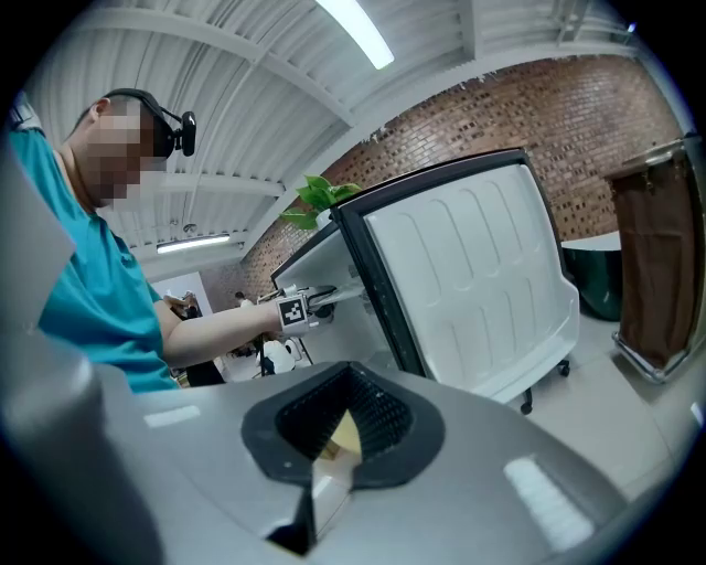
What's the distance from my viewpoint to pixel (371, 223) in centimeters? Round it.
=> 23
What's the depth of pixel (452, 211) in this frame in centimeters? Round it.
=> 20
From the camera, how far is pixel (282, 307) in centimeters? Round it.
=> 30
Any idea how far pixel (371, 223) is from pixel (408, 219) in centimeters? Round it.
=> 5
